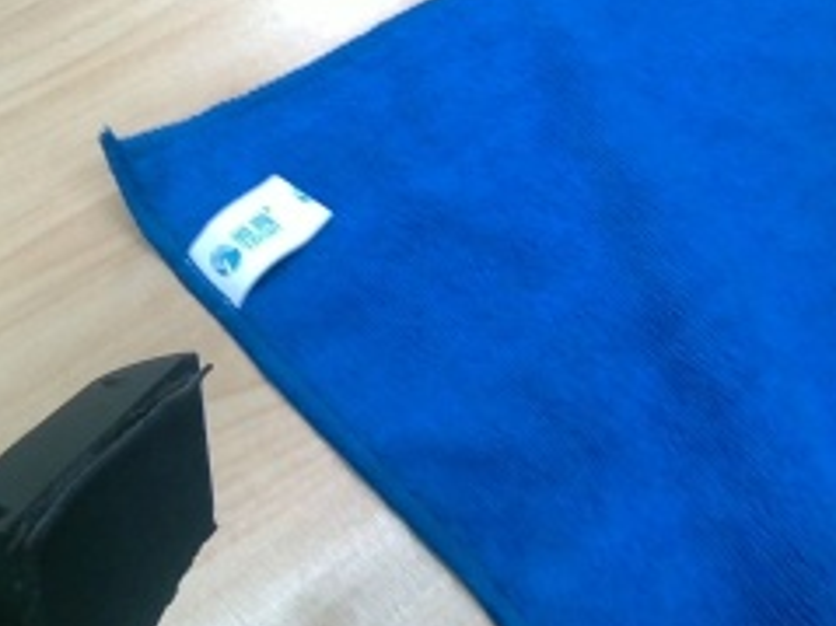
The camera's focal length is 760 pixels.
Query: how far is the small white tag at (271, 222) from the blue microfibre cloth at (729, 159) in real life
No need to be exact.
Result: Approx. 13 cm.
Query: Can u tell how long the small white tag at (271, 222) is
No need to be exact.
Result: Approx. 3 cm.
